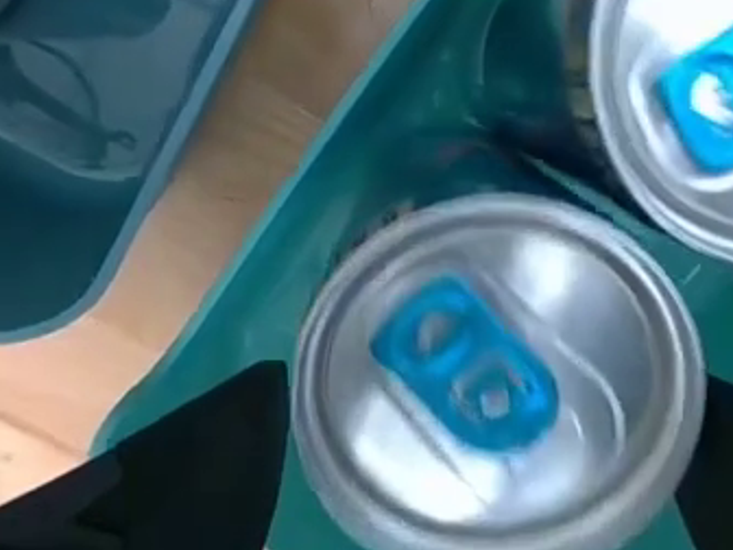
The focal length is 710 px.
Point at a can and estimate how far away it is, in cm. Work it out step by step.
Location: (498, 393)
Edges: (295, 389), (703, 389)
Size in the image = 703 − 295 = 408 px
True size ≈ 5.2 cm
Depth = focal length × true size / size in the image = 710 × 5.2 / 408 = 9.0 cm
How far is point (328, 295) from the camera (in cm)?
9.0
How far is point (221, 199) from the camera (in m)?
0.219
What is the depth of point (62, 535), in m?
0.054
